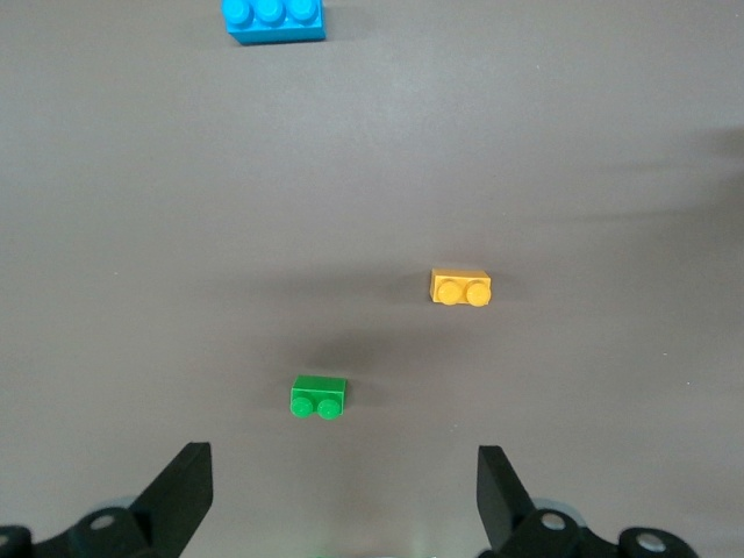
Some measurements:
What's the fingertip-to-target distance if the target is the yellow block at (453, 285)? (Unit: inches) Format: JSON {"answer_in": 13.6}
Report the distance the blue three-stud brick at (254, 22) lies ahead of the fingertips along the gripper's heading. (Unit: inches) Format: JSON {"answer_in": 11.7}
how much to move the arm left or right and up or down so it lines up with the blue three-stud brick at (254, 22)
(Unit: inches) Format: JSON Use signs: + is right and down. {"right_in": -4.3, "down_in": -11.5}
Work out how far the green two-stud brick at (316, 394) is from the camera's viewpoint. (Unit: inches) Format: JSON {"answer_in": 20.9}
how far sideways is the green two-stud brick at (316, 394) from the tool tip
(Unit: inches) Format: JSON Use signs: + is right. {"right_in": -2.4}
